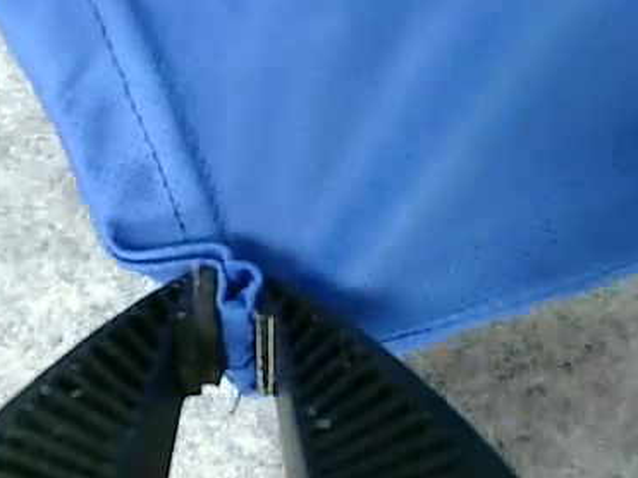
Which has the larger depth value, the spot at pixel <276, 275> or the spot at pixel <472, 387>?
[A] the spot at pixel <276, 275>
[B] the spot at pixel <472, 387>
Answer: B
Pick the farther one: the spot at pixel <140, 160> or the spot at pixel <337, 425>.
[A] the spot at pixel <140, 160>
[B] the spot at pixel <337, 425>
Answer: A
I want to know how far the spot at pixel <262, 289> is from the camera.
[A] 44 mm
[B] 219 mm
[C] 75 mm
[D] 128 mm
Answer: D
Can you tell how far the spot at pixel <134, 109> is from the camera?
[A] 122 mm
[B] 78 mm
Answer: A
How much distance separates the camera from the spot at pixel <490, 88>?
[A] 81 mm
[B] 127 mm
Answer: B
